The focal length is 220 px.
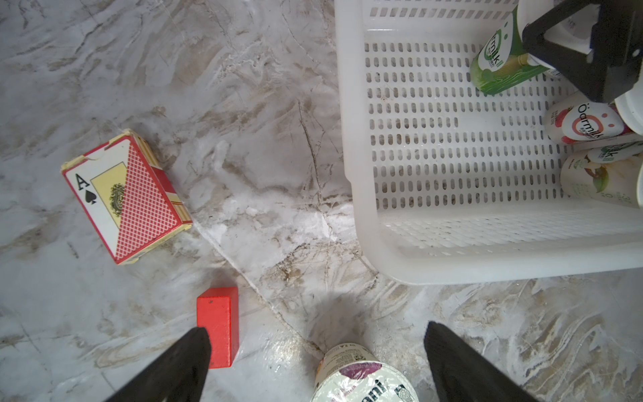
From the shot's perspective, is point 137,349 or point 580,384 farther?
point 580,384

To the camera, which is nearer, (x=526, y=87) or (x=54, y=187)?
(x=54, y=187)

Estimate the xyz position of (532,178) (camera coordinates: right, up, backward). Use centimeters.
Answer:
(23.8, 3.2, -24.9)

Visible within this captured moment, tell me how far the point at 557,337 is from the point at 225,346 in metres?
0.354

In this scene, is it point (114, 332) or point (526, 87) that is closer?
point (114, 332)

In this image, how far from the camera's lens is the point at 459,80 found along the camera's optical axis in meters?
0.251

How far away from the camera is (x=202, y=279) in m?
0.218

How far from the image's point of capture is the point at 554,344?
25.2cm

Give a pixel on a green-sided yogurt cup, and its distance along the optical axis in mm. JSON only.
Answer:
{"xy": [501, 52], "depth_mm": 203}

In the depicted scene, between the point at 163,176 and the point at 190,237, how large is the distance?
0.058 m

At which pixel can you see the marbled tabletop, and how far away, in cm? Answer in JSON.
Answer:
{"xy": [243, 139], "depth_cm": 22.7}

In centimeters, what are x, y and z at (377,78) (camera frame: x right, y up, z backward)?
(6.4, 13.1, -24.2)

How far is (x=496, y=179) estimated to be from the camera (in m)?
0.244

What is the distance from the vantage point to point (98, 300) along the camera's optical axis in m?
0.209

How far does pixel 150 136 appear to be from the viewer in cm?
21.9

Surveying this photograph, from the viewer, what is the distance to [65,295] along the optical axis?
8.12 inches

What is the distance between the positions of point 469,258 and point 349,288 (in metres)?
0.121

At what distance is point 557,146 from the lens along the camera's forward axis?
0.254 m

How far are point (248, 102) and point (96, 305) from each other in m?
0.230
